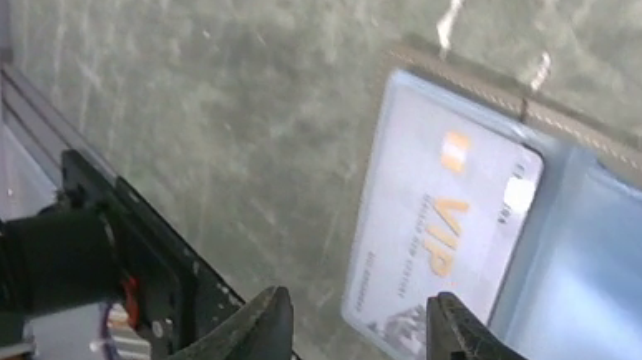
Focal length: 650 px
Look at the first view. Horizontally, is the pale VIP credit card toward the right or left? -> Right.
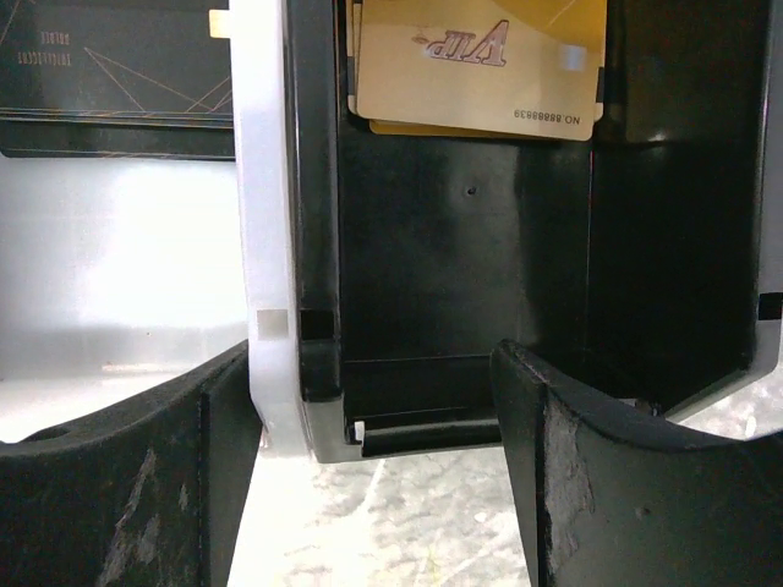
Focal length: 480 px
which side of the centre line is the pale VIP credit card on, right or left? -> Right.
